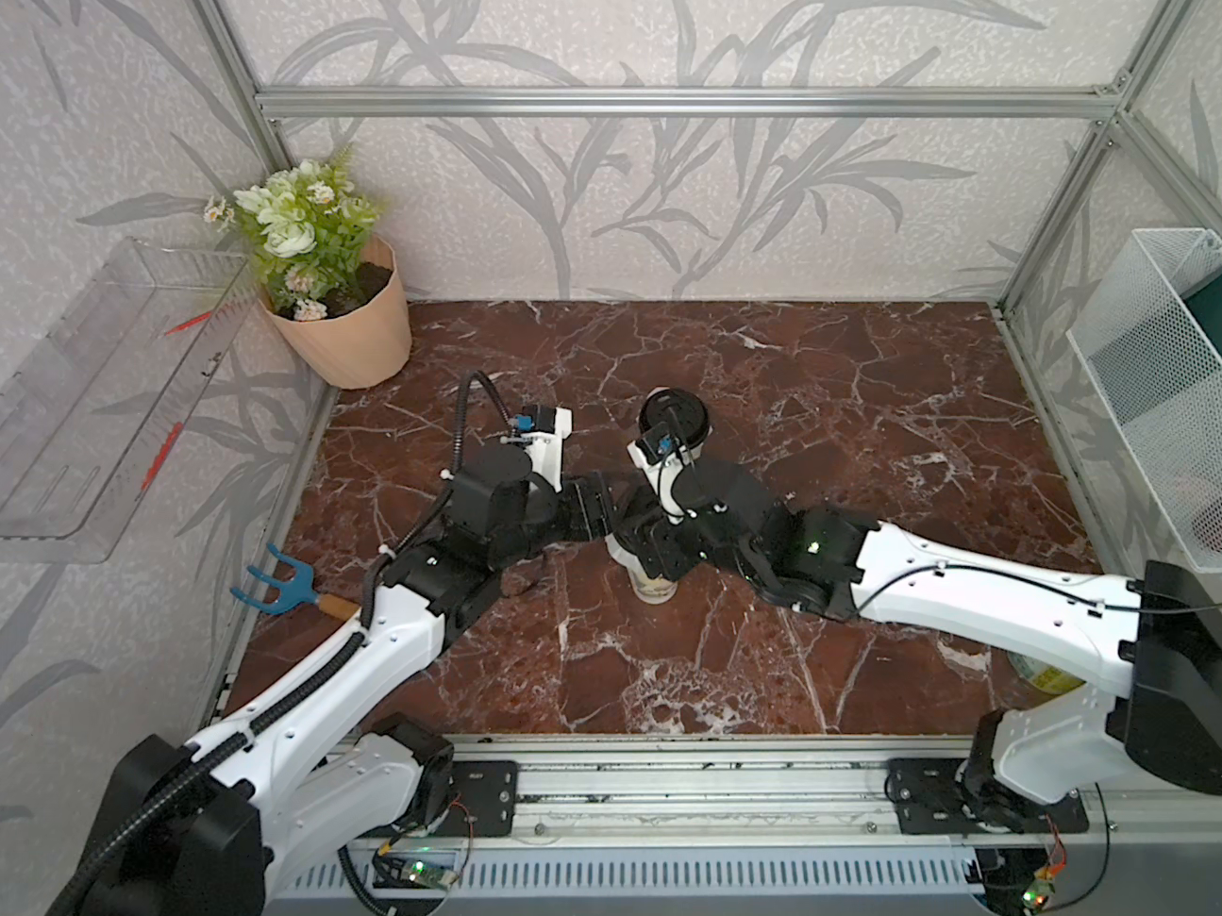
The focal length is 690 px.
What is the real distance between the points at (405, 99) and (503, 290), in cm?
38.7
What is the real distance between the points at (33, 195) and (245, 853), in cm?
60.8
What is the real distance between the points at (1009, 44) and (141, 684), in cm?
131.8
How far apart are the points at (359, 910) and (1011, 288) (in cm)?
127.5
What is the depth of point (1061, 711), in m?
0.559
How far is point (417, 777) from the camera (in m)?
0.632
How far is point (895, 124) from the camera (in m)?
1.019
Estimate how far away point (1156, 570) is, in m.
0.451
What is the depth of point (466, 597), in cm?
58.5
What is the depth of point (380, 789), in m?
0.592
